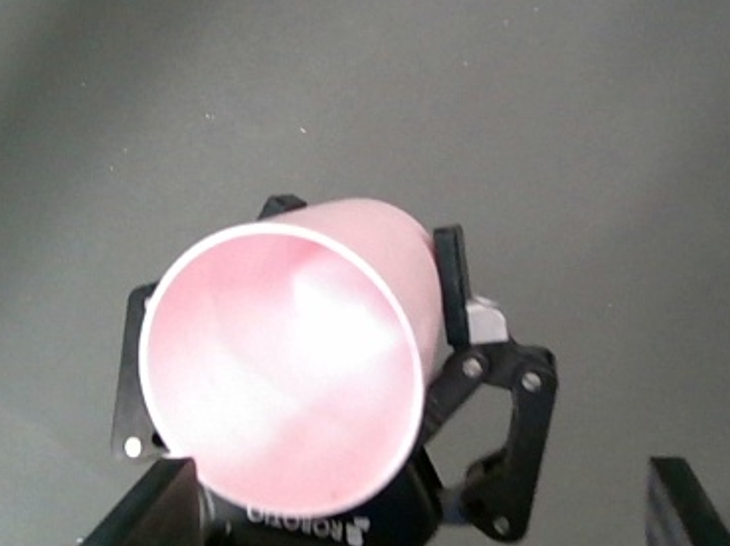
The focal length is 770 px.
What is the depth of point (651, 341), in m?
0.623
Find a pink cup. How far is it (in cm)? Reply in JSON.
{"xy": [291, 329], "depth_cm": 23.4}
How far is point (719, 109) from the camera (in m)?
0.553
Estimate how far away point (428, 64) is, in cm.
56.9
